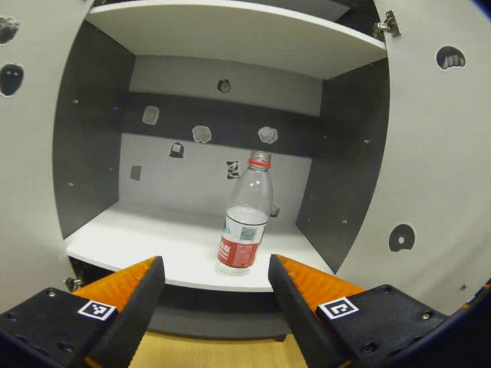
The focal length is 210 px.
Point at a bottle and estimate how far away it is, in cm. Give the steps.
Pixel: (250, 201)
Edge pixels: (226, 208), (268, 219)
Apparent size = sqrt((268 - 226)**2 + (219 - 208)**2) = 43 px
True size ~ 6.0 cm
Depth = focal length * true size / apparent size = 210 * 6.0 / 43 = 29.3 cm
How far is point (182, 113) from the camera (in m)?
0.510
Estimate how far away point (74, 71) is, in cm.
26.1
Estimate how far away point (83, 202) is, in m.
0.354
